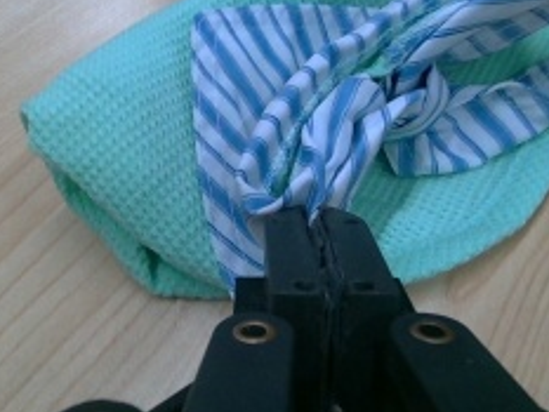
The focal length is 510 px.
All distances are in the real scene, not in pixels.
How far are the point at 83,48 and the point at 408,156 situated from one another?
0.129 metres

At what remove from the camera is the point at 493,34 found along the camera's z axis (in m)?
0.132

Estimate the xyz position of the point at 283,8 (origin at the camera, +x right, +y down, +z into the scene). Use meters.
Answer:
(0.003, -0.057, 0.149)

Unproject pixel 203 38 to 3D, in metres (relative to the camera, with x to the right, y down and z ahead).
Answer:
(-0.019, -0.045, 0.138)

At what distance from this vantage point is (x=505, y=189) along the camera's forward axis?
0.144 m

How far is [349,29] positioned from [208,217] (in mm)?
73

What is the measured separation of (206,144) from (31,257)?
0.063 metres

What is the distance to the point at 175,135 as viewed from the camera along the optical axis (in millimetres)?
134

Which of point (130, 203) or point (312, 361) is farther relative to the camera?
point (130, 203)

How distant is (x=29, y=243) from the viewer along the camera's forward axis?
14.7 centimetres

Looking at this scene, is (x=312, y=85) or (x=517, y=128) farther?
(x=517, y=128)

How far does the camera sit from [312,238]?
9.6cm

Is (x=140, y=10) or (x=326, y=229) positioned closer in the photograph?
(x=326, y=229)

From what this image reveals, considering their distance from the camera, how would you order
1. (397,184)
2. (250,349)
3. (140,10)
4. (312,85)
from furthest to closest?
(140,10)
(397,184)
(312,85)
(250,349)

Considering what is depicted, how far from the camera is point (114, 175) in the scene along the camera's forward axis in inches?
4.99

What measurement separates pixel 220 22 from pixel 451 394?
115 mm

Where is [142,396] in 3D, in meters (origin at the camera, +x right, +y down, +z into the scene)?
(-0.032, 0.047, 0.123)

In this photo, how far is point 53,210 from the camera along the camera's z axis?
15.3 centimetres

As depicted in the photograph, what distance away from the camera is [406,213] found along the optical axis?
5.39 inches

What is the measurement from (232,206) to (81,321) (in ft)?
0.182

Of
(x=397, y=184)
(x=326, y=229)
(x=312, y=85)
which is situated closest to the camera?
(x=326, y=229)

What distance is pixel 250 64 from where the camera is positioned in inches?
5.37
